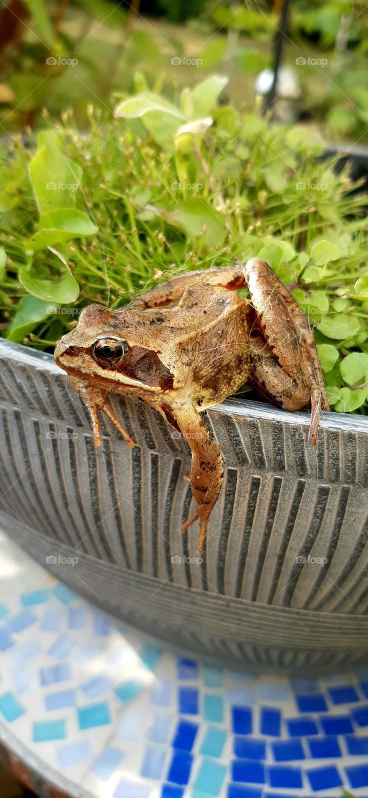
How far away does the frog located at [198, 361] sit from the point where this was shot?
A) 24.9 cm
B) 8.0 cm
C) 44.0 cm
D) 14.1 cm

A

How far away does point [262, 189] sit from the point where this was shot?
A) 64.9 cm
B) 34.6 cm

B

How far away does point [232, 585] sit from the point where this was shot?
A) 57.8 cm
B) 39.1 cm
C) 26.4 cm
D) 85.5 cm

C

